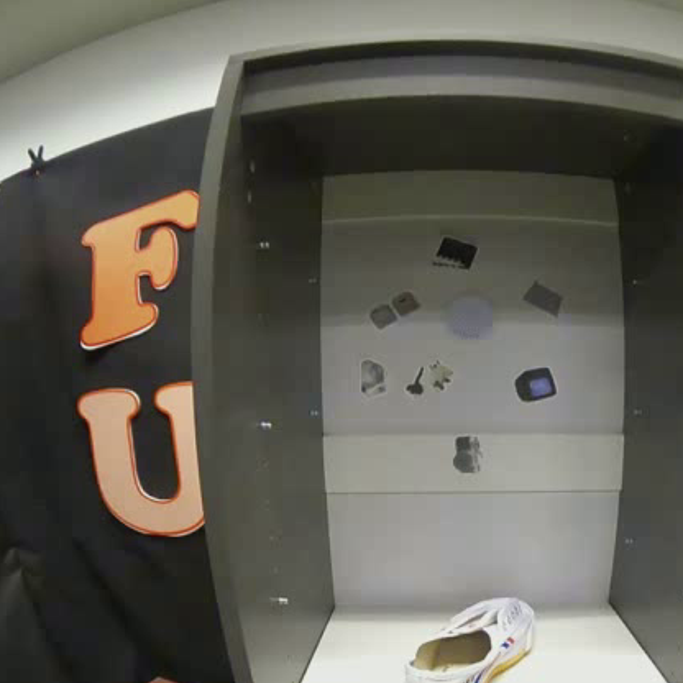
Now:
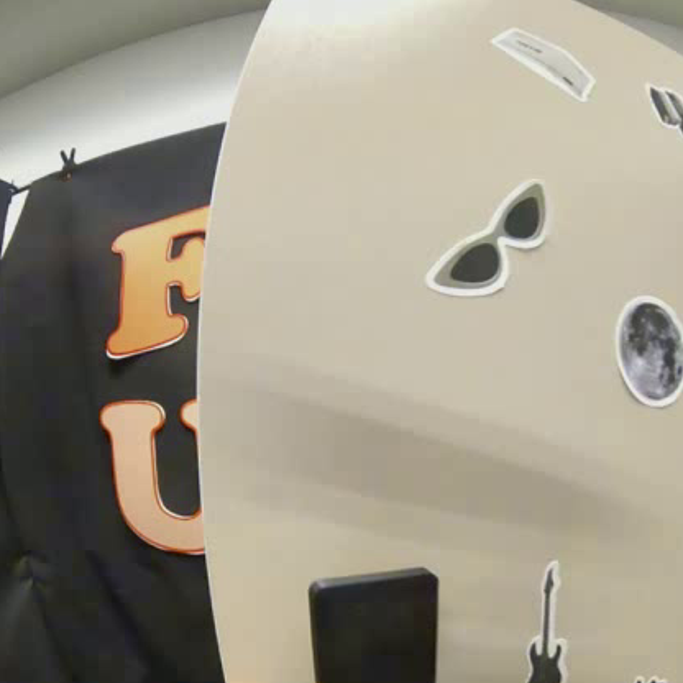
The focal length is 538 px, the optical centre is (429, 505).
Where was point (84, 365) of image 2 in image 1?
[60, 357]
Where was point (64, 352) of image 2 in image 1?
[40, 345]
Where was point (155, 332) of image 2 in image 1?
[127, 321]
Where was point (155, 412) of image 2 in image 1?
[129, 399]
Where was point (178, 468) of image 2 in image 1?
[154, 452]
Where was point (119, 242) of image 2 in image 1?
[88, 235]
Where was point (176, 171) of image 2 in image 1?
[145, 163]
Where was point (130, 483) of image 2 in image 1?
[109, 470]
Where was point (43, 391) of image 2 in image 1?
[21, 385]
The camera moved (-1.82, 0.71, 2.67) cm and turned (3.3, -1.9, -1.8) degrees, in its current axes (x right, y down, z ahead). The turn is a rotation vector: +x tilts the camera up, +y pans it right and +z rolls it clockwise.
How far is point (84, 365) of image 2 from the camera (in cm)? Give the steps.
Match in image 1: (60, 357)
Lens distortion: too large to triangulate
Estimated depth: about 81.5 cm
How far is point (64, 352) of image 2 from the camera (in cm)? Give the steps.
Match in image 1: (40, 345)
Lens distortion: too large to triangulate
Estimated depth: about 81.2 cm
